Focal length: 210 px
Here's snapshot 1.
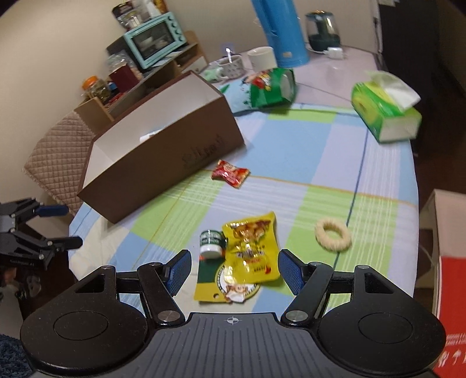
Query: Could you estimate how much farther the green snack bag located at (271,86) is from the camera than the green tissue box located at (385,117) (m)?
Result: 0.148
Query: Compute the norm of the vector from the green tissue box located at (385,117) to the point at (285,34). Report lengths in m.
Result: 0.452
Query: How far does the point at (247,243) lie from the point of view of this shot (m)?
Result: 0.286
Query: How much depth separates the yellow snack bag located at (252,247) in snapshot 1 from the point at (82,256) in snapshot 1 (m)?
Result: 0.131
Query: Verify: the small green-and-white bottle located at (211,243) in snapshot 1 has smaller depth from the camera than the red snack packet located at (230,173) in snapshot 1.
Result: Yes
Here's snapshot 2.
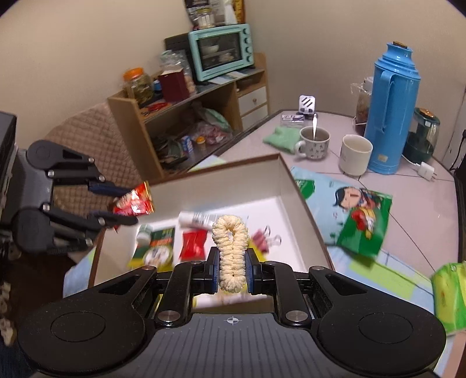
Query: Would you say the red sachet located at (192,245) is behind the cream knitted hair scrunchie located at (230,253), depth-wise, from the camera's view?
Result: Yes
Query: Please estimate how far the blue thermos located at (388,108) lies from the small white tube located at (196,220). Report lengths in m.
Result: 0.502
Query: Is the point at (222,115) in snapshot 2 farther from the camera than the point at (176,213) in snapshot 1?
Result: Yes
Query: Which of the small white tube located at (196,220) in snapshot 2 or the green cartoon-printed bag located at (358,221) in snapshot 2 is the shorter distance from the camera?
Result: green cartoon-printed bag
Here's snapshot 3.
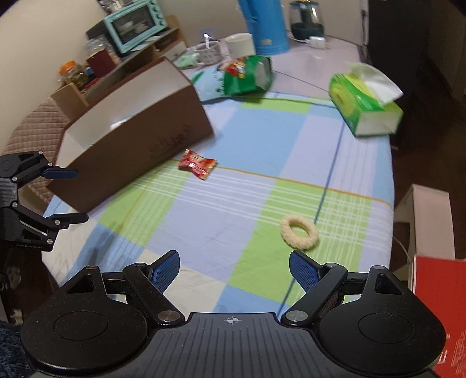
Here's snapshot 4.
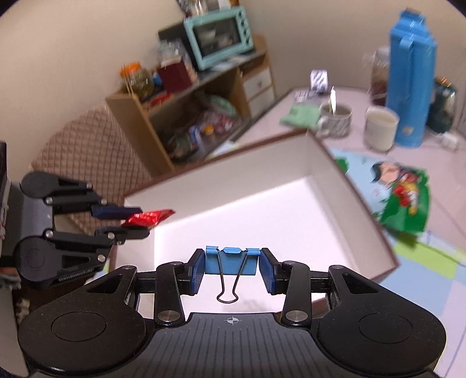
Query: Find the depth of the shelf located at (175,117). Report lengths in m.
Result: 1.256
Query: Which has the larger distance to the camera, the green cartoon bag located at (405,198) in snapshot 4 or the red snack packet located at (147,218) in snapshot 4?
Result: green cartoon bag
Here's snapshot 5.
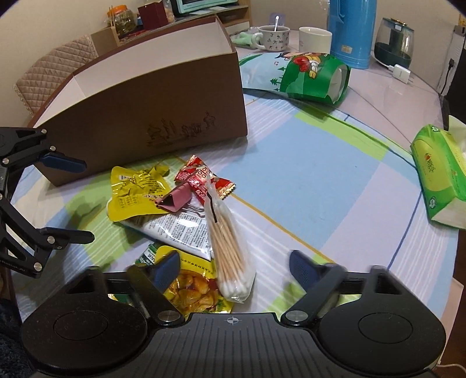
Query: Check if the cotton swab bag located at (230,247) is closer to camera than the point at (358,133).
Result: Yes
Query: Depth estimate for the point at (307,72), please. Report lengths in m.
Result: 0.274
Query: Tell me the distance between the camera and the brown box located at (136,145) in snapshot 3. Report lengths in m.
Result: 0.350
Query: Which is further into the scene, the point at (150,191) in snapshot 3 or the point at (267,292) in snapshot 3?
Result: point at (150,191) in snapshot 3
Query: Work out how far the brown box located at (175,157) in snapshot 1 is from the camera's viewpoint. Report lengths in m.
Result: 0.387
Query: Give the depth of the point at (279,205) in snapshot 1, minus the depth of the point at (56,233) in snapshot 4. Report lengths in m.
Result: 0.186
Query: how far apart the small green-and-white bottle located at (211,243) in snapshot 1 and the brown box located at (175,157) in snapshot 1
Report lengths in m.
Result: 0.183
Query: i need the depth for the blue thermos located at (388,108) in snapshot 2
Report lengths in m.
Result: 0.369
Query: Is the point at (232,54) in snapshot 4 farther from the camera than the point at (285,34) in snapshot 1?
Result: Yes
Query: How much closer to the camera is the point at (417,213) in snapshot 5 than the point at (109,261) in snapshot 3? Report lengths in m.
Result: 0.121
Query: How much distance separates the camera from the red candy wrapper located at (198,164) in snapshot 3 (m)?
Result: 0.363
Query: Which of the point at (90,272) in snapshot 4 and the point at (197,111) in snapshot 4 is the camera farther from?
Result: point at (197,111) in snapshot 4
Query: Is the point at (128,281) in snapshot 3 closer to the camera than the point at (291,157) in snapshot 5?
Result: Yes
